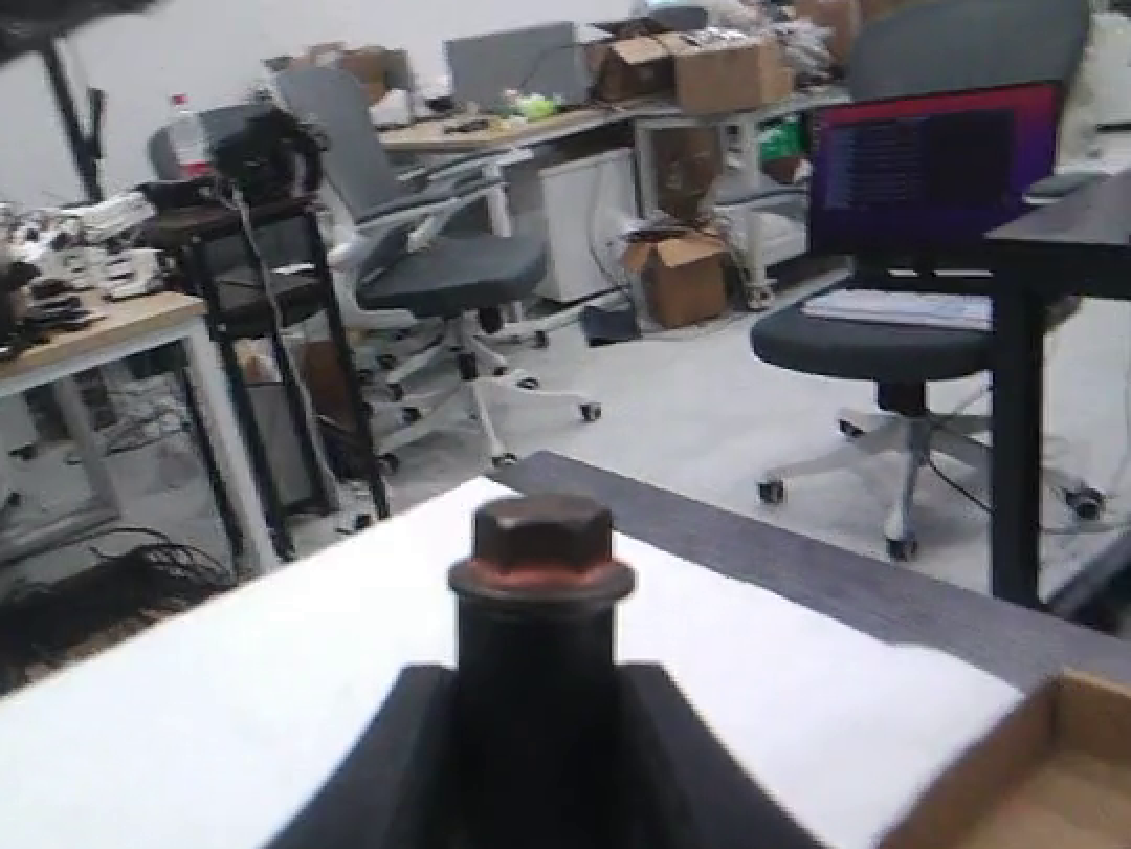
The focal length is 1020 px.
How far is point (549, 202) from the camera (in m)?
3.717
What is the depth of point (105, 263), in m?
1.975
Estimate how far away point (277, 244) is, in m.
2.260
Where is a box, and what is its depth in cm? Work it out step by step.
Position in the image: (679, 267)
Endpoints: (671, 238), (685, 323)
Span in the image = √((685 − 671)² + (323 − 238)²) = 86 px
Actual span ≈ 30.7 cm
Distance = focal length × actual span / span in the image = 1020 × 30.7 / 86 = 364.1 cm
